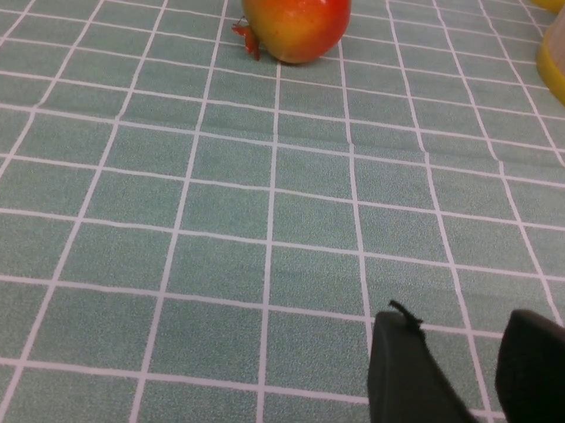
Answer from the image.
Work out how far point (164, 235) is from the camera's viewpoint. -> 26.7 cm
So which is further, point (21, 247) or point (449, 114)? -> Point (449, 114)
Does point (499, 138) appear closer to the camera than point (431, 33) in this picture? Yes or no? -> Yes
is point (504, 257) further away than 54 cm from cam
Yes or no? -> No
